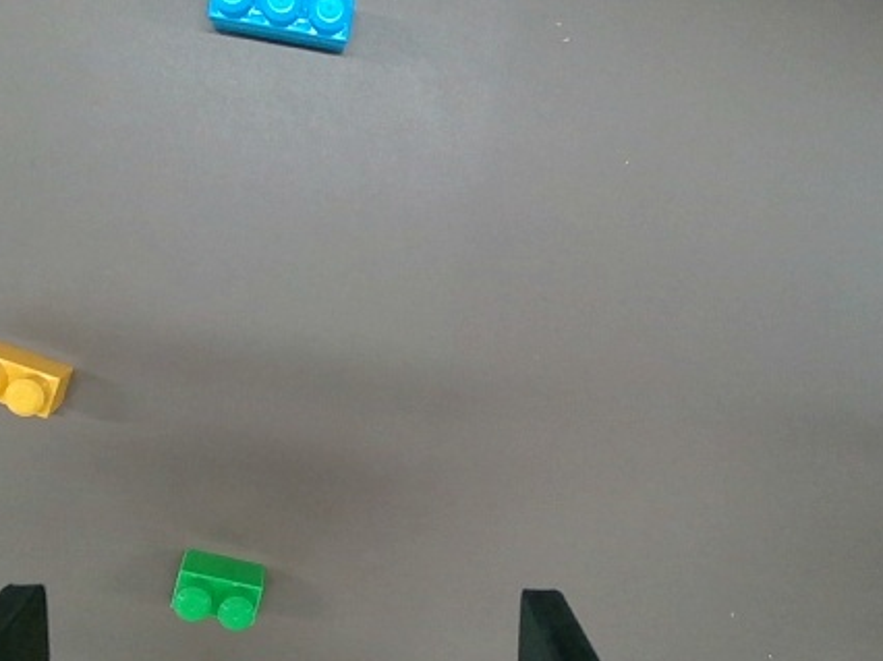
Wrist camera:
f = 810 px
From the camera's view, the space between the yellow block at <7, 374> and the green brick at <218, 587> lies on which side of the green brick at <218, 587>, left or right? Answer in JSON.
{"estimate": "left"}
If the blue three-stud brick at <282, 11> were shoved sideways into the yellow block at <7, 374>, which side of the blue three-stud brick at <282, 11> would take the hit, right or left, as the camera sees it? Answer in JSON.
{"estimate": "left"}
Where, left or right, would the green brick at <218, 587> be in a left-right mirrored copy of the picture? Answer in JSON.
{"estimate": "right"}
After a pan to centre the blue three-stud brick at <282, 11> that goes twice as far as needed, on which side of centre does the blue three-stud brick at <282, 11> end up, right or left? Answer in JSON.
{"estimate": "right"}
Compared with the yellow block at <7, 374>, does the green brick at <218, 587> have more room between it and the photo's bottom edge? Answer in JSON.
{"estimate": "no"}
